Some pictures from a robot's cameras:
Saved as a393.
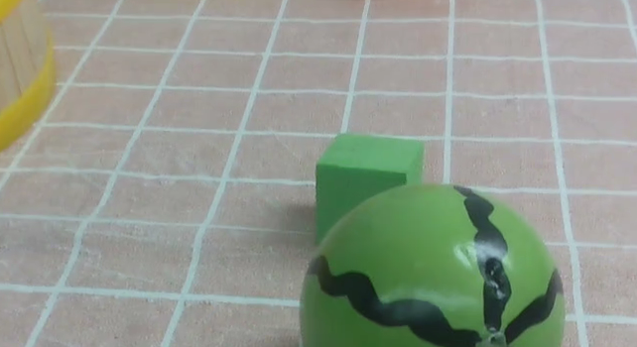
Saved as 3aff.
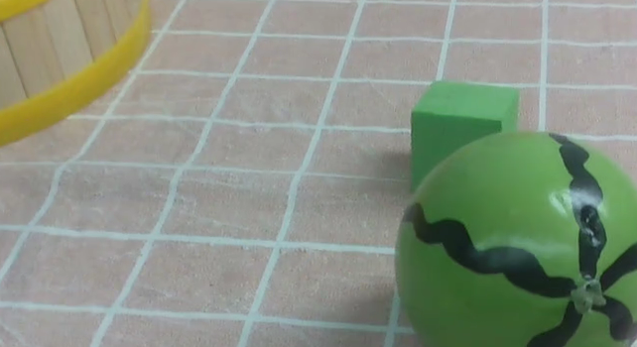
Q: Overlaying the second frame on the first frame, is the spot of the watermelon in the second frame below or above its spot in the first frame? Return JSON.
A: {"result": "above"}
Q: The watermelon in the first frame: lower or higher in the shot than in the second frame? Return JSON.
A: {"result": "lower"}
